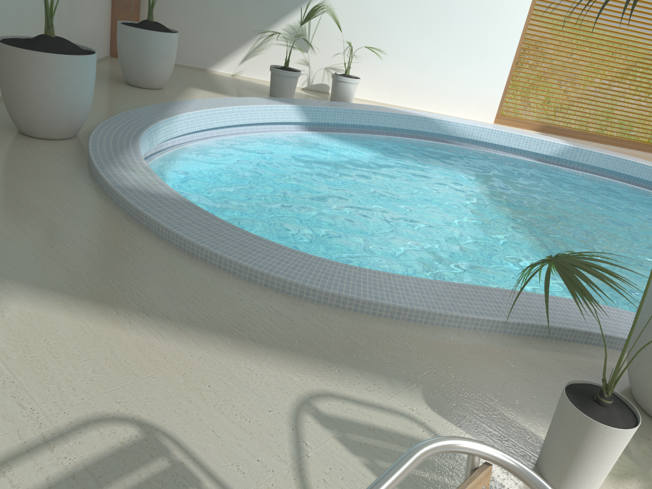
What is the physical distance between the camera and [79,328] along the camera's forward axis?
7.31 feet

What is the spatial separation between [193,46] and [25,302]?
6.57 metres

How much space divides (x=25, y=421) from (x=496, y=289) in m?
2.34

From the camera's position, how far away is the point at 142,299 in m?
2.50

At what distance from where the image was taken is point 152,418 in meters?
1.87

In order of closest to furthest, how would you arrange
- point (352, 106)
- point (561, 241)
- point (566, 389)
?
1. point (566, 389)
2. point (561, 241)
3. point (352, 106)

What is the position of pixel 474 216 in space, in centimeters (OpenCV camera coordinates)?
(139, -27, 531)

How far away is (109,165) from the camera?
12.2ft

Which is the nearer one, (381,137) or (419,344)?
(419,344)

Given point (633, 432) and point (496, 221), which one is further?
point (496, 221)

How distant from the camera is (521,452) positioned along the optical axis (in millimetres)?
2067

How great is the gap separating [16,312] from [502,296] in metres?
2.33

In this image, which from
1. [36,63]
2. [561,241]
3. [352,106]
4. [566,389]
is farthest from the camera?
[352,106]

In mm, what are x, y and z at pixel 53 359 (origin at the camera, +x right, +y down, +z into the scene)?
(-985, 415, 2038)

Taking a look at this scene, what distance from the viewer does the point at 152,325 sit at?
92.2 inches

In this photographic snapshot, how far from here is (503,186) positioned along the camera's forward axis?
6511mm

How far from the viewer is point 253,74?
8.29m

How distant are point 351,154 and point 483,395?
4.51 m

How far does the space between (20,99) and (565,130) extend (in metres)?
7.88

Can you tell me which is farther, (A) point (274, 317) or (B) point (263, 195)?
(B) point (263, 195)

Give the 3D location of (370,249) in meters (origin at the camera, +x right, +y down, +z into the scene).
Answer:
(0.32, 0.04, 4.13)

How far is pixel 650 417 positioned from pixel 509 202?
376 centimetres

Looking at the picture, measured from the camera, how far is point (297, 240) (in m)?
4.03
